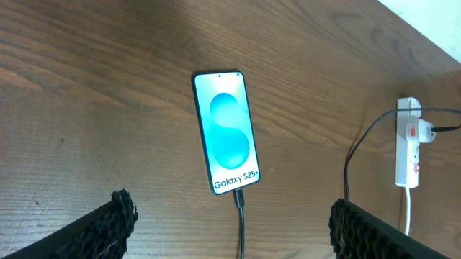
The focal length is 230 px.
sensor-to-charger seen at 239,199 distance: 32 cm.
